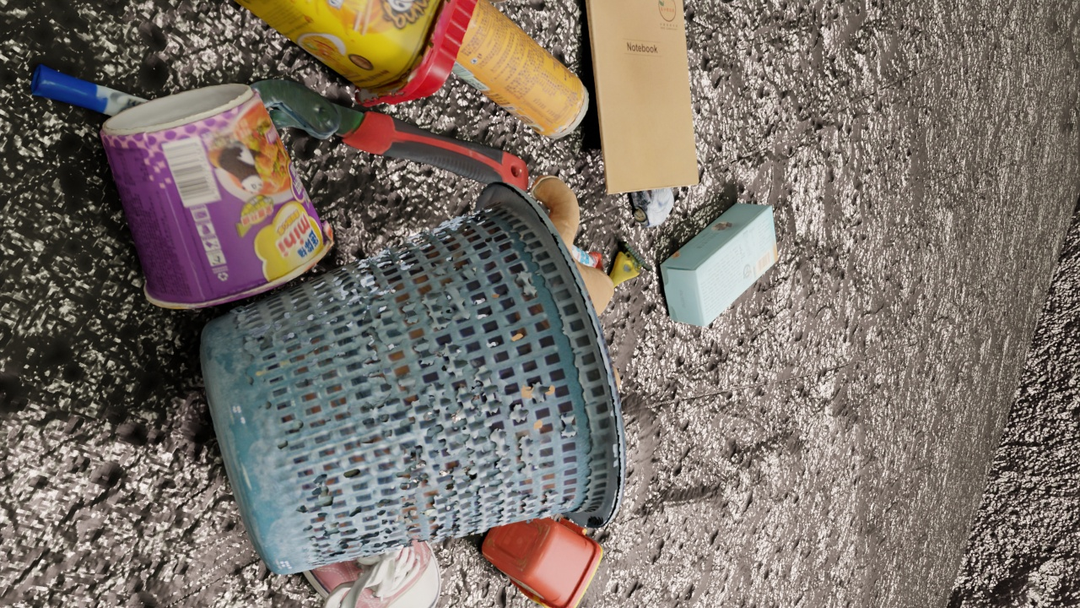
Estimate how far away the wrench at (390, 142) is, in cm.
58.0
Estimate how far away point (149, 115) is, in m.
0.46
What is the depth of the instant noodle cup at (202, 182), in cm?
44.2
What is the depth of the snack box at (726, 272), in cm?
90.5
